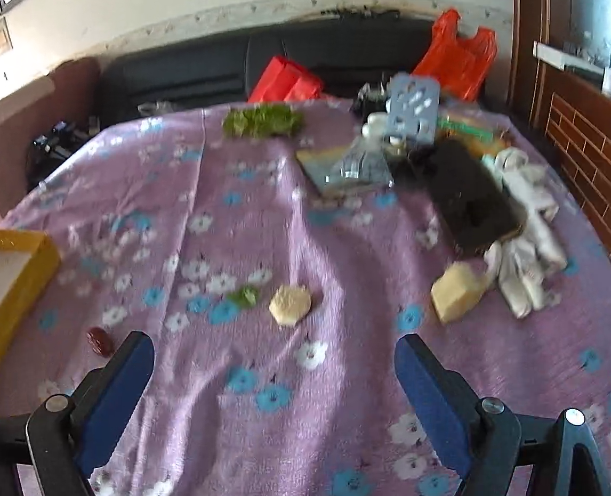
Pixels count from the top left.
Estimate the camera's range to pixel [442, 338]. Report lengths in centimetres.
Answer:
21.9 centimetres.
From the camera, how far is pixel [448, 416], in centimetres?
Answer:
7.1 centimetres.
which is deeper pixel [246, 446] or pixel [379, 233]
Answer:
Pixel [379, 233].
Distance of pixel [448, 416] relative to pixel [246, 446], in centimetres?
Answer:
15.0 centimetres.
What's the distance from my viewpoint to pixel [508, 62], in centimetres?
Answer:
124.1 centimetres.
